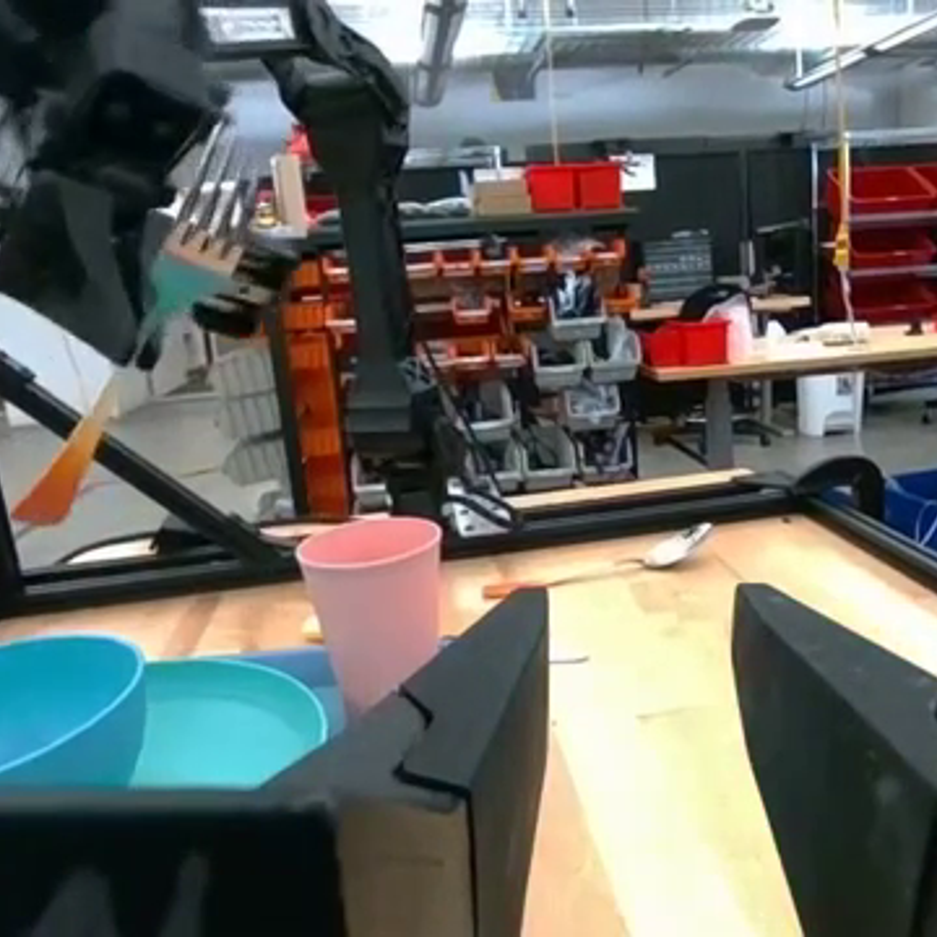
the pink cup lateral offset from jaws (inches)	left 4.4
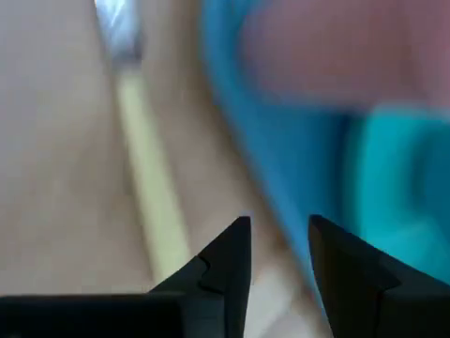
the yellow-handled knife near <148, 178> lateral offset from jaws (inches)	left 2.4
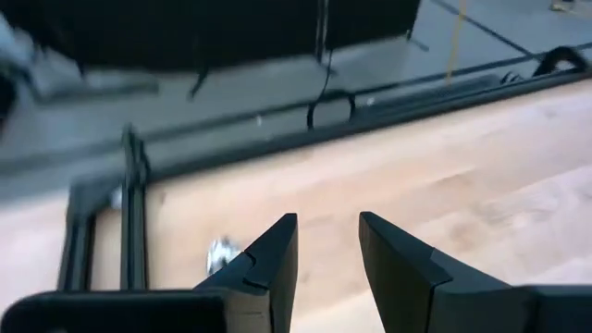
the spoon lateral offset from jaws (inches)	left 3.7
